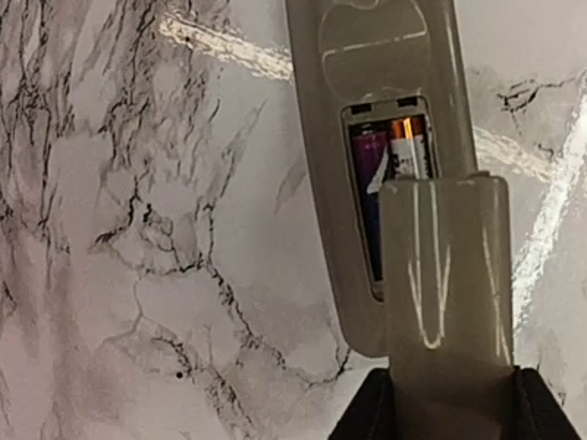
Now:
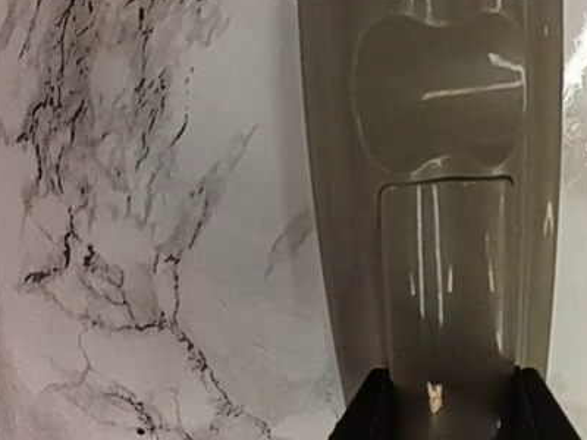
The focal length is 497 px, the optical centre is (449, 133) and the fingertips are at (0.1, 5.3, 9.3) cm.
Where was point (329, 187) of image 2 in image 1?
[307, 122]
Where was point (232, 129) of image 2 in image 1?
[249, 105]
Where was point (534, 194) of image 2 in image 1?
[446, 111]
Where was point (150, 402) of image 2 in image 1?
[188, 342]
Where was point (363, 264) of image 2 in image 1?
[340, 181]
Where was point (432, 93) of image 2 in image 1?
[366, 45]
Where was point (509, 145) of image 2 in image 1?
[422, 76]
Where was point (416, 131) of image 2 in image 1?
[359, 70]
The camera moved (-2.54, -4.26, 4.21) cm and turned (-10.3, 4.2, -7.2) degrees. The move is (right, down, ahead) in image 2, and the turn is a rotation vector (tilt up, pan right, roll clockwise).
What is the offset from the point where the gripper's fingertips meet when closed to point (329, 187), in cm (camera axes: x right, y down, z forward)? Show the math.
Match in image 1: (307, 122)
Lens distortion: small
Without the rotation = (307, 122) rotated by (10.3, -4.2, 7.2) degrees = (271, 9)
Parallax in y = 9 − 187 = -178 px
Pixels from centre = 9 − 133 = -124 px
Depth = (focal length × move down − pixels from centre × move ahead) ÷ parallax = (497 × (-4.26) − (-124) × 4.21) ÷ (-178) = (-2117.22 − (-522.04)) ÷ (-178) = -1595.18 ÷ (-178) = 9.0 cm
Right of the camera = (x − centre x) × depth ÷ focal length = (329 − 449) × 9.0 ÷ 497 = -2.2 cm
Down from the camera = (y − centre y) × depth ÷ focal length = (187 − 133) × 9.0 ÷ 497 = 1.0 cm
Offset = (right, down, depth) − fingertips = (-2.2, 1.0, 9.0) − (0.1, 5.3, 9.3) = (-2.3, -4.3, -0.3) cm
Would the fingertips close on that exact spot? no
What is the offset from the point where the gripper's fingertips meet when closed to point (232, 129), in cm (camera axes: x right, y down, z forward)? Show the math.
Match in image 1: (249, 105)
Lens distortion: large, but it has little effect on this depth
Without the rotation = (249, 105) rotated by (10.3, -4.2, 7.2) degrees = (209, -18)
Parallax in y = -18 − 129 = -147 px
Pixels from centre = -18 − 133 = -151 px
Depth = (focal length × move down − pixels from centre × move ahead) ÷ parallax = (497 × (-4.26) − (-151) × 4.21) ÷ (-147) = (-2117.22 − (-635.71)) ÷ (-147) = -1481.51 ÷ (-147) = 10.1 cm
Right of the camera ≈ -4.7 cm
Down from the camera ≈ -0.1 cm
Offset = (right, down, depth) − fingertips = (-4.7, -0.1, 10.1) − (0.1, 5.3, 9.3) = (-4.8, -5.4, 0.8) cm
Would the fingertips close on that exact spot? no
